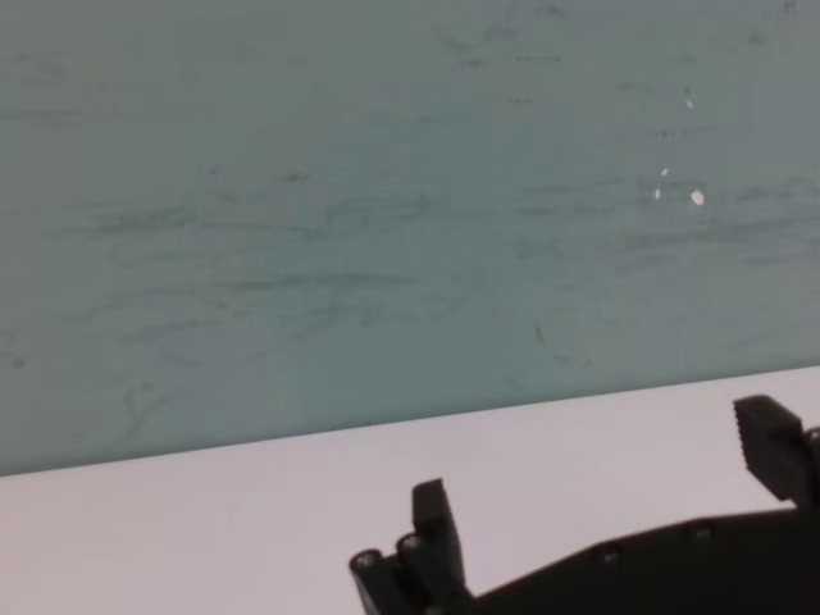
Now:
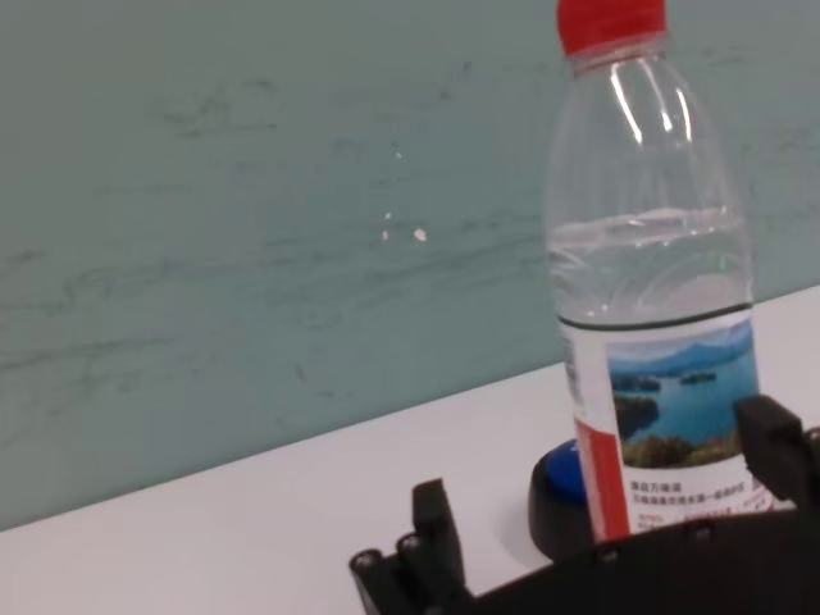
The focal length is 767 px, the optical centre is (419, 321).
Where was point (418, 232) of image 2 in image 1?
[695, 194]
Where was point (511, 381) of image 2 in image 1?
[774, 377]
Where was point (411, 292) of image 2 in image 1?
[675, 262]
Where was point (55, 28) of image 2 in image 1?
out of view
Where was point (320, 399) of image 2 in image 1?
[556, 364]
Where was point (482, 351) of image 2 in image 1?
[744, 339]
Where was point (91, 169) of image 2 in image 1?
[365, 94]
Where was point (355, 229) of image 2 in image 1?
[625, 185]
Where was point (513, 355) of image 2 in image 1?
[779, 348]
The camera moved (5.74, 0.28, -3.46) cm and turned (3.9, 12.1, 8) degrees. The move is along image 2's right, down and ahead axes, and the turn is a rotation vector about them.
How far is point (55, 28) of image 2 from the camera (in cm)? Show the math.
Match in image 1: out of view, so can't triangulate
Estimated depth ≈ 44.4 cm
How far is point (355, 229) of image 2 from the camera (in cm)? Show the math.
Match in image 1: (625, 185)
Lens distortion: small
Corrected for the turn = (625, 185) rotated by (-3.9, -12.1, -8) degrees = (441, 227)
Disparity in x = 441 − 355 = 86 px
Pixels from centre = 441 − 419 = 22 px
Depth = (focal length × move right − pixels from centre × move ahead) ÷ disparity = (767 × 5.74 − 22 × (-3.46)) ÷ 86 = (4402.58 − (-76.12)) ÷ 86 = 4478.7 ÷ 86 = 52.1 cm
